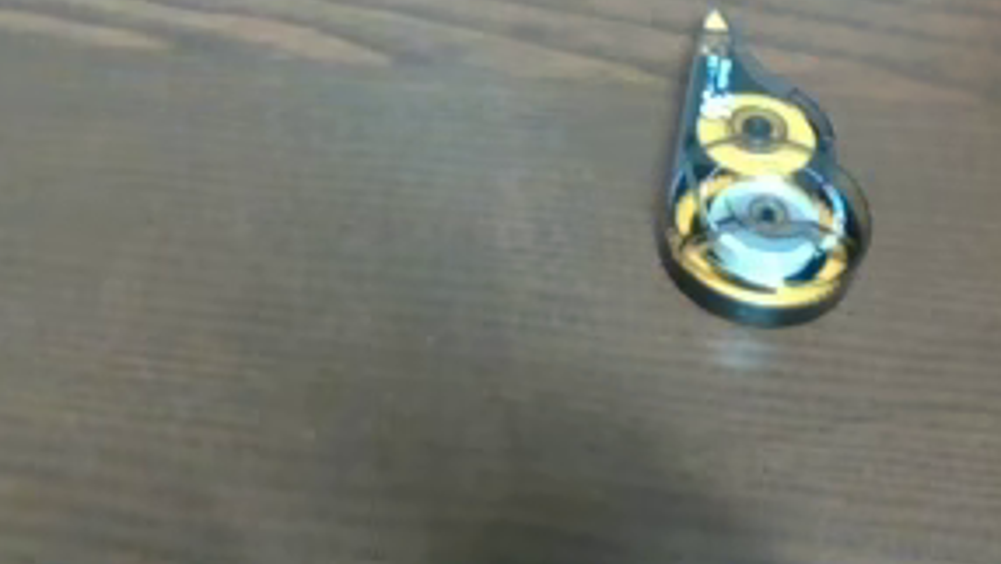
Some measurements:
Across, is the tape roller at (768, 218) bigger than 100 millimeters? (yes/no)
No
